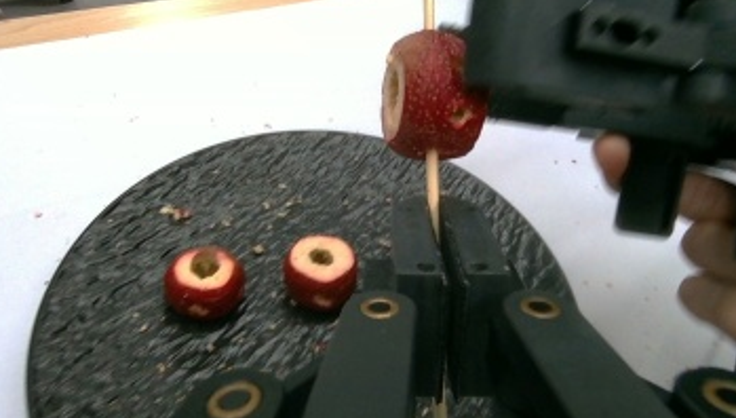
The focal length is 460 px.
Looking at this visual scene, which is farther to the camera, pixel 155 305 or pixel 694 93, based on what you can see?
pixel 155 305

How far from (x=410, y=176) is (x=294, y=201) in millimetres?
64

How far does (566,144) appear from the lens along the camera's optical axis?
32.7cm

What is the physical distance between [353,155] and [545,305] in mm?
195

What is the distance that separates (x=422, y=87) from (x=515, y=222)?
0.160 m

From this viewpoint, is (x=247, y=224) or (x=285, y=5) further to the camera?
(x=285, y=5)

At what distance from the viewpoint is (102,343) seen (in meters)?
0.164

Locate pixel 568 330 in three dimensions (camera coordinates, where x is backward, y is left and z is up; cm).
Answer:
(-6.2, -2.8, -1.7)

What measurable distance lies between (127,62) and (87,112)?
0.065 metres

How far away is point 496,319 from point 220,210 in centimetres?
17.5

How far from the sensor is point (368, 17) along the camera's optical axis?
440 mm

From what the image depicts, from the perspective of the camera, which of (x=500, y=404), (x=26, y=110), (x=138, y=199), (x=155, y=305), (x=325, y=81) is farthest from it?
(x=325, y=81)

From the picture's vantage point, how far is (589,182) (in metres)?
0.297

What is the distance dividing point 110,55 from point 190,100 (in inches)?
3.16

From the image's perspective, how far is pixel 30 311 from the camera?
0.188m

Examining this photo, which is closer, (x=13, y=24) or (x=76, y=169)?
(x=76, y=169)

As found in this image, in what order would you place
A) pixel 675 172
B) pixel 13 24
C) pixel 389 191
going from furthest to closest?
pixel 13 24
pixel 389 191
pixel 675 172

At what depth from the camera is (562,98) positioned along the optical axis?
0.290ft

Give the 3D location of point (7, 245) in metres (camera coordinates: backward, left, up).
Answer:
(-0.208, 0.160, -0.016)

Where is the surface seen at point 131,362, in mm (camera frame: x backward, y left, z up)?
(-162, 82, -53)

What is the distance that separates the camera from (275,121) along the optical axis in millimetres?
300

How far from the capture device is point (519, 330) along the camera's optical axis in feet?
0.206

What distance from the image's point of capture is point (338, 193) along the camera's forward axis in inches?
9.50
